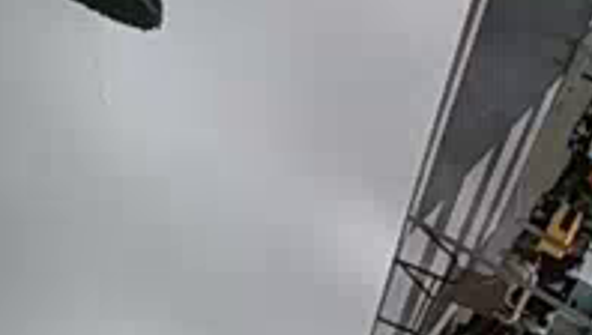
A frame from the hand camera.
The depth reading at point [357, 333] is 0.79 m.
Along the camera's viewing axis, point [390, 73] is 0.48 m out.
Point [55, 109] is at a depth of 0.25 m.
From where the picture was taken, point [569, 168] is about 8.67 m away.
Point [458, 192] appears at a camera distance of 4.76 m.
